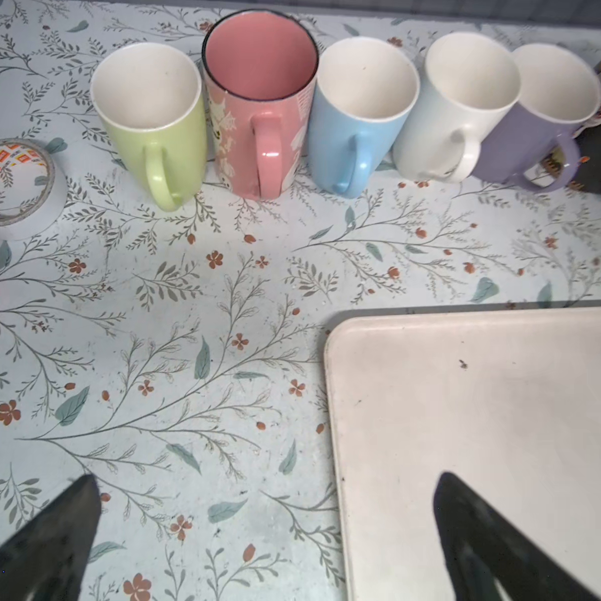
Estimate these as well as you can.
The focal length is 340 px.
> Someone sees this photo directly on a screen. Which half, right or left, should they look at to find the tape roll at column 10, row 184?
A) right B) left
B
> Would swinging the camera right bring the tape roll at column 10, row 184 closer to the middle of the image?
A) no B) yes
A
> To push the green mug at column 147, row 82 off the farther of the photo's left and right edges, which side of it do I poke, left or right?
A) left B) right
A
